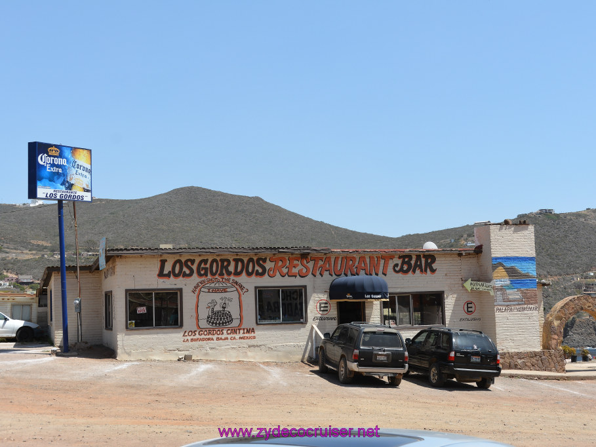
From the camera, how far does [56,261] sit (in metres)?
59.8

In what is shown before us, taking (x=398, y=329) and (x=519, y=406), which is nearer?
(x=519, y=406)

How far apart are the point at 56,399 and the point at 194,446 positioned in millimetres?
11860

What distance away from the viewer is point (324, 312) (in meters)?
23.9

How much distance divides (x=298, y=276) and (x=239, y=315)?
9.18ft

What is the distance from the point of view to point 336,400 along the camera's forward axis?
15389mm

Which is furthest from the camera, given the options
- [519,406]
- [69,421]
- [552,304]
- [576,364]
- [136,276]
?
[552,304]

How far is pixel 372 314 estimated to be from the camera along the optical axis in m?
24.4

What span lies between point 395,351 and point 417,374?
10.6 feet

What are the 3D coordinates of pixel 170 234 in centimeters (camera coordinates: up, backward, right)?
(-128, -6721, -1424)

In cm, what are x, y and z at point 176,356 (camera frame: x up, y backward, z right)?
(-487, -2201, -445)

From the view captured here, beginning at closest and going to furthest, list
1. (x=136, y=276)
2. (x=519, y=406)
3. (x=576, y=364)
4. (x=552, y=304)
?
(x=519, y=406), (x=136, y=276), (x=576, y=364), (x=552, y=304)

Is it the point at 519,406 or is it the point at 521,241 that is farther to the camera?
the point at 521,241

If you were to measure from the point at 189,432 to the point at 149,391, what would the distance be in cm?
549

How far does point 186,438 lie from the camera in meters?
10.3

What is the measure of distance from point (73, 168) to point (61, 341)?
7.12m

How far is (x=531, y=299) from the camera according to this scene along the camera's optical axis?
25.3 m

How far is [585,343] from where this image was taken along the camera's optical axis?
5043cm

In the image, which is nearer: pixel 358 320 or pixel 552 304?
pixel 358 320

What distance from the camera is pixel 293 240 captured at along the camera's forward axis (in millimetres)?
67188

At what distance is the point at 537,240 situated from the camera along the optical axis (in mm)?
60243

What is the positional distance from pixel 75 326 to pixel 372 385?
1344 cm

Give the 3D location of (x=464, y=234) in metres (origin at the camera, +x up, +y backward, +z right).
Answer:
(-1.14, -59.50, 16.43)
